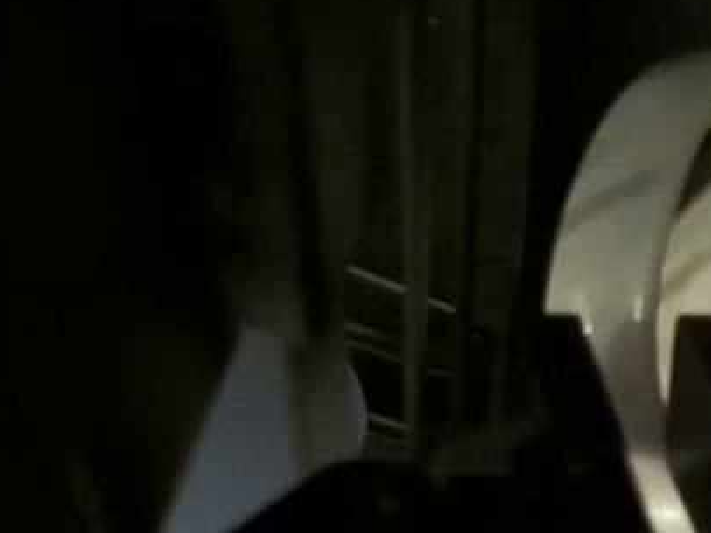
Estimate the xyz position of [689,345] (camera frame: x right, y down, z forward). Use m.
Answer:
(0.042, 0.010, 0.159)

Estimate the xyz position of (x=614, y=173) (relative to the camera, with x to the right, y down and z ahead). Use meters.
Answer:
(0.038, -0.013, 0.184)

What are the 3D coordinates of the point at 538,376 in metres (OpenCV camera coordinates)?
(0.022, 0.013, 0.150)

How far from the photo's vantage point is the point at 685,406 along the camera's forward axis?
6.40 inches

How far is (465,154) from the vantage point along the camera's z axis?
0.698 feet

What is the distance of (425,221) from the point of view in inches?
8.90

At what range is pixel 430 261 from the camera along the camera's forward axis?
234mm

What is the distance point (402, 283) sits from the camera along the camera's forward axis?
239mm

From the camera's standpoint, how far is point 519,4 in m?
0.185

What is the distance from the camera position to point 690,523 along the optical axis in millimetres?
160

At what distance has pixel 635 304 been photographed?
175 mm

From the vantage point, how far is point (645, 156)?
0.184m
